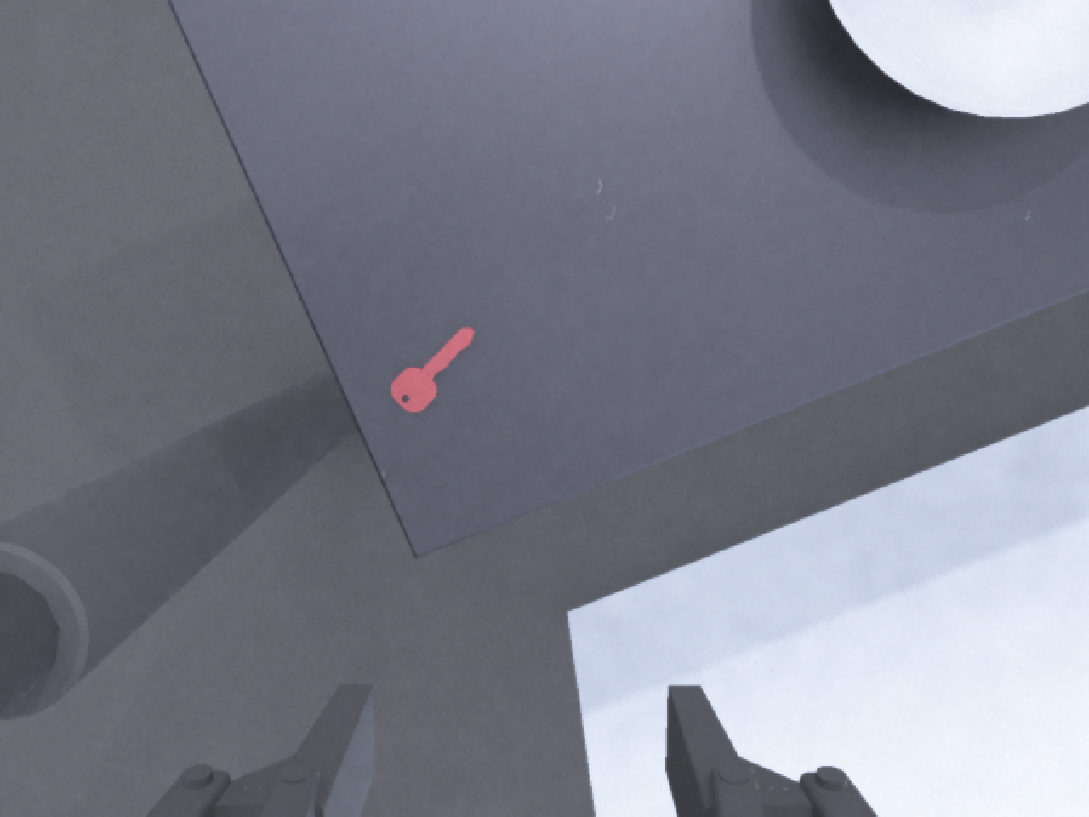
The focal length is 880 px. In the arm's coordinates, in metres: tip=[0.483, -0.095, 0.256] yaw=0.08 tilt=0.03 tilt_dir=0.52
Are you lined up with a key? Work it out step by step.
Key: at (424, 377)
Spot straight below the gripper: (520, 458)
Offset right in the picture ≈ -0.046 m
Offset up in the picture ≈ 0.041 m
Picture right, in the arm's axes = (cos(yaw), sin(yaw)) = (cos(0.08), sin(0.08)) = (0.997, 0.080)
Picture up, in the arm's axes = (-sin(yaw), cos(yaw)) = (-0.080, 0.997)
Move = offset right × picture right + offset up × picture up = -0.046 × (0.997, 0.080) + 0.041 × (-0.080, 0.997) = (-0.049, 0.037) m
Goal = tip + move = (0.483, -0.095) + (-0.049, 0.037) = (0.434, -0.058) m
Length of the move = √((-0.049)² + 0.037²) = 0.061 m
Lined up (within 0.02 m)? 0.061 ≥ 0.02, so no
